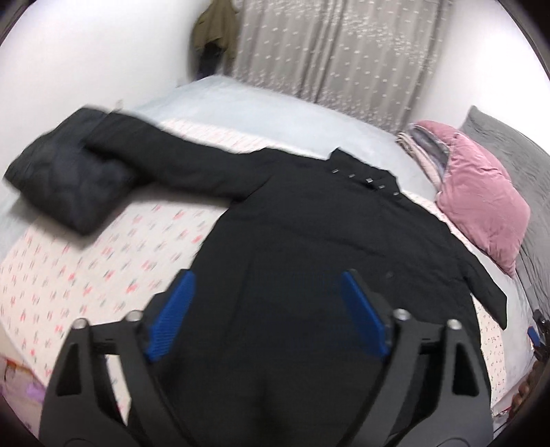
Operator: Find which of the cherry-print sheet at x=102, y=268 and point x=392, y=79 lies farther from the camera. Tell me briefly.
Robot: I think point x=392, y=79.
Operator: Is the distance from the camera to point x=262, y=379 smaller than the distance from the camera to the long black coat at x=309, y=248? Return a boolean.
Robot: true
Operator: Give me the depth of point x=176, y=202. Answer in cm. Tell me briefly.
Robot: The camera is 36.6 centimeters from point x=176, y=202.
